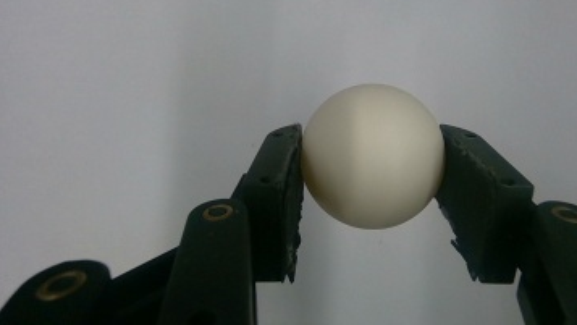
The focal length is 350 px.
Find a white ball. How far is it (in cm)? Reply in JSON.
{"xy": [370, 143], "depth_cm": 7.7}
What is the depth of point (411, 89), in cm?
23.3
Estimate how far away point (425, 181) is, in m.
0.08
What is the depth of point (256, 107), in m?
0.24
